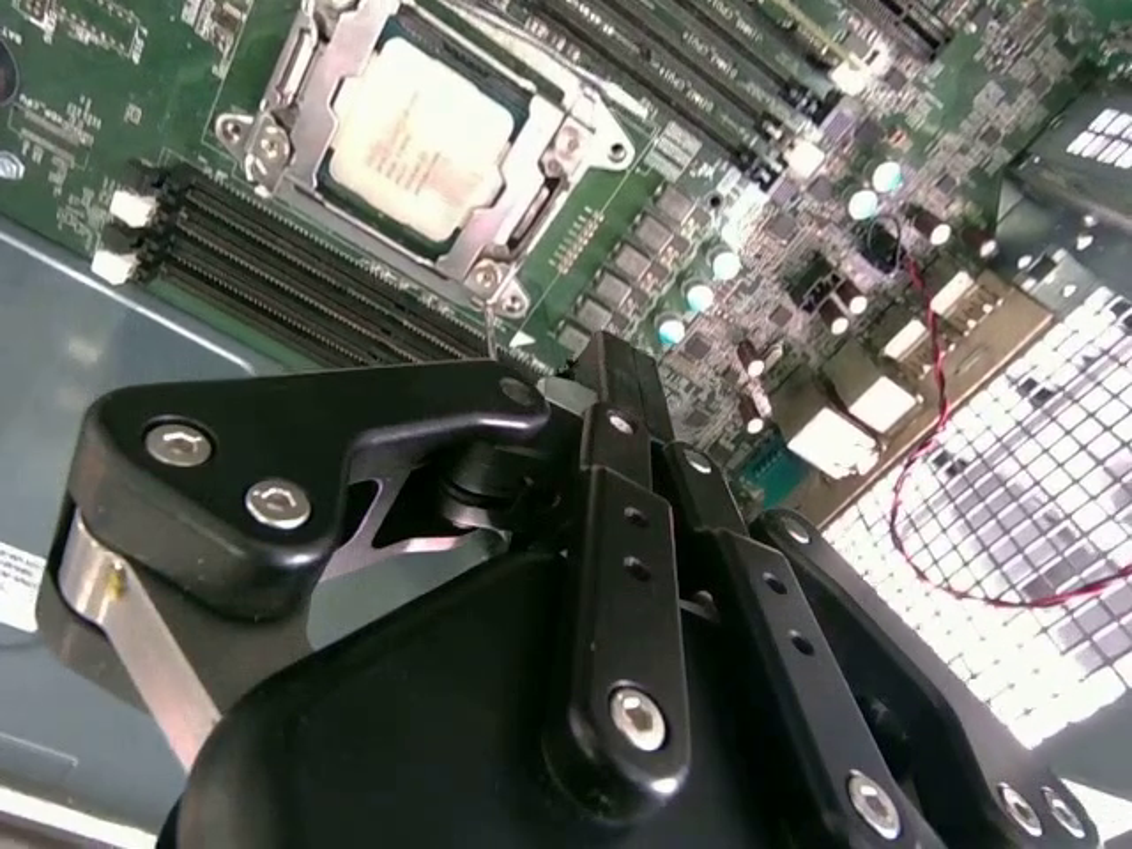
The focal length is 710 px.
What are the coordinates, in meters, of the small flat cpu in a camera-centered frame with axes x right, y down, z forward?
(-0.038, -0.078, 0.189)
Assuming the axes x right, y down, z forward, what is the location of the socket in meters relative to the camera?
(-0.068, -0.071, 0.196)
